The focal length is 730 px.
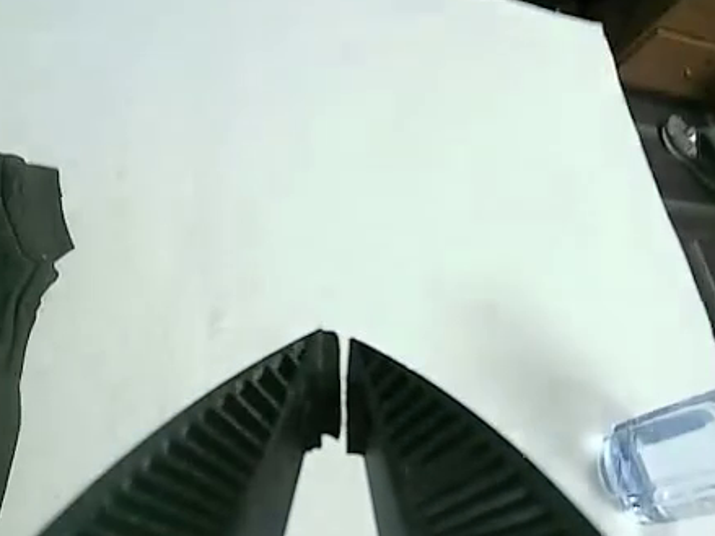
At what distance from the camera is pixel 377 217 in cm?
44.0

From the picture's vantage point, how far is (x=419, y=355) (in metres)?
0.41

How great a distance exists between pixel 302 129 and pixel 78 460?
225mm

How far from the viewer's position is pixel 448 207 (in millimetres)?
467

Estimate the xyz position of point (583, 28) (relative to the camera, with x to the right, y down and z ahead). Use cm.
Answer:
(19.3, -20.4, 61.6)

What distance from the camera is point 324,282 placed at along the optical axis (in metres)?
0.41

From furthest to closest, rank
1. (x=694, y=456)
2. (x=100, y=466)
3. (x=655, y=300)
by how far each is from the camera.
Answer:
(x=655, y=300) > (x=694, y=456) > (x=100, y=466)

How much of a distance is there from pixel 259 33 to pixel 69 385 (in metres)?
0.25

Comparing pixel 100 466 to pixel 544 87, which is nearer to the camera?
pixel 100 466

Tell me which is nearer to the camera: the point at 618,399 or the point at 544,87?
the point at 618,399

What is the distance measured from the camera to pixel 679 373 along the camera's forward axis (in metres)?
0.48

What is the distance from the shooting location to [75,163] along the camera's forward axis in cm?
38.0

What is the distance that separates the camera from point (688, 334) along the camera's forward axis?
0.50 m

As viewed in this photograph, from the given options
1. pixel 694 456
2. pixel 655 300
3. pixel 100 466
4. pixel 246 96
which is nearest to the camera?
pixel 100 466

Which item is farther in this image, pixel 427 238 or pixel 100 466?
pixel 427 238

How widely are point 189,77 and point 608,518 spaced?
0.35 metres

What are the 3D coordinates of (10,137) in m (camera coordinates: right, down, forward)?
(-0.173, -0.065, 0.373)

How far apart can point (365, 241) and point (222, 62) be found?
0.460 ft

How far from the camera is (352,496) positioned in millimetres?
361

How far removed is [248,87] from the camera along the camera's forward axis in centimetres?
44.6

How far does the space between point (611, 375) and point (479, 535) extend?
401 mm

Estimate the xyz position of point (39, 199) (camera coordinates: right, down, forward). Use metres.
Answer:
(-0.153, -0.033, 0.360)

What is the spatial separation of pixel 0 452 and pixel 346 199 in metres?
0.22
